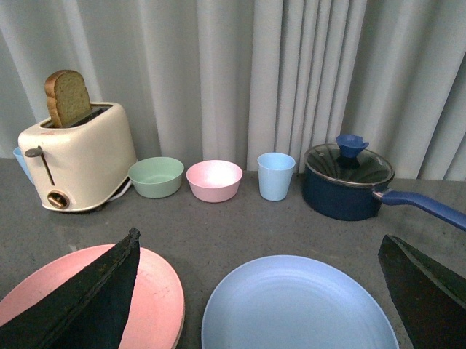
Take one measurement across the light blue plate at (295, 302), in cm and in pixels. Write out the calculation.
True size: about 21.0 cm
Edge pixels: (208, 302), (375, 302)
Apparent size = 375 - 208 = 167 px
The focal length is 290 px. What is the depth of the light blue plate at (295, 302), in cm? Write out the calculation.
Depth = focal length * true size / apparent size = 290 * 21.0 / 167 = 36.5 cm
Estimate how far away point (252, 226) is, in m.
0.533
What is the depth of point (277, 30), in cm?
53.8
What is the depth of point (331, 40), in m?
0.546
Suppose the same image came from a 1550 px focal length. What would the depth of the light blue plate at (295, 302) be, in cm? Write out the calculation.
Depth = focal length * true size / apparent size = 1550 * 21.0 / 167 = 194.9 cm
